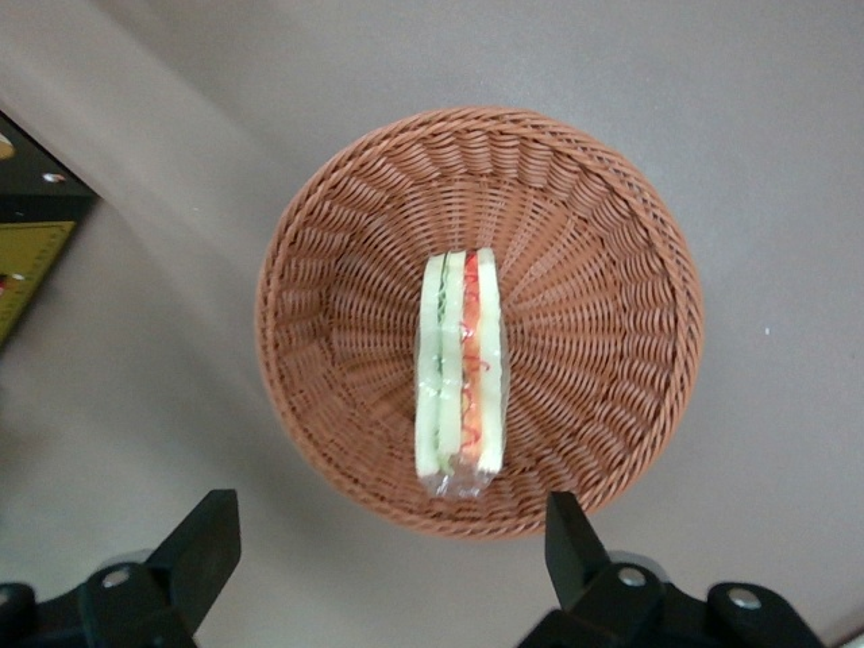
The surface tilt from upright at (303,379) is 31 deg.
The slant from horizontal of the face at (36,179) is 90 deg.
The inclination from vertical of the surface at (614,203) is 25 deg.
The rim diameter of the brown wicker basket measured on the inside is 27.4 centimeters.
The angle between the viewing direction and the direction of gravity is 15 deg.
